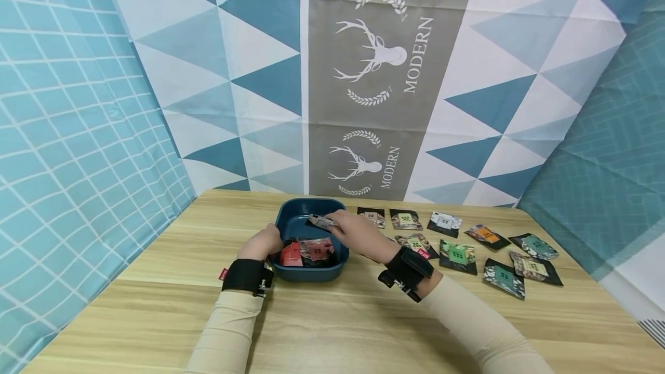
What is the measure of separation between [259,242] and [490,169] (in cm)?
62.9

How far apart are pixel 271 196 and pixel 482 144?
0.61m

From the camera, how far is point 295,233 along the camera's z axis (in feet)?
1.96

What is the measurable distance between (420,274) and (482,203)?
19.91 inches

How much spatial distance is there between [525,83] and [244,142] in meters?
0.68

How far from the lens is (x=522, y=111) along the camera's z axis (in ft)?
1.79

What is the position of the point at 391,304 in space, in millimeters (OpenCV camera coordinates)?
(101, 247, 454)

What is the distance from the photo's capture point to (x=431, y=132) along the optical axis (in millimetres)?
611

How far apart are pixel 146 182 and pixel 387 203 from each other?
630 millimetres

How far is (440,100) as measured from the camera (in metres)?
0.56

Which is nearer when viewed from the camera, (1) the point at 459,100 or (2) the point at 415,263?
(2) the point at 415,263

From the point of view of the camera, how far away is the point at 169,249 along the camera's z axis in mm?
556

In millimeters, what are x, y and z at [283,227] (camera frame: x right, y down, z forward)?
(-137, 114, 602)

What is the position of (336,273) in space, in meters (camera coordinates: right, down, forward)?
(-0.004, 0.196, 0.492)

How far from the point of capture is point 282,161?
2.290 ft

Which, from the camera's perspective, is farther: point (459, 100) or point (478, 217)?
point (478, 217)

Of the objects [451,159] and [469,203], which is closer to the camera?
[451,159]

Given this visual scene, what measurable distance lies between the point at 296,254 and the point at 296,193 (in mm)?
272

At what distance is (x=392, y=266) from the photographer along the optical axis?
0.38m

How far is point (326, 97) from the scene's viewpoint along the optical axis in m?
0.57

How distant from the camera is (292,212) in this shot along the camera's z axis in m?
0.62

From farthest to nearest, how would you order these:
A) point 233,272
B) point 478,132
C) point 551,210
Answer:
point 551,210
point 478,132
point 233,272

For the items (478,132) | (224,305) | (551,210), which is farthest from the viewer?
(551,210)
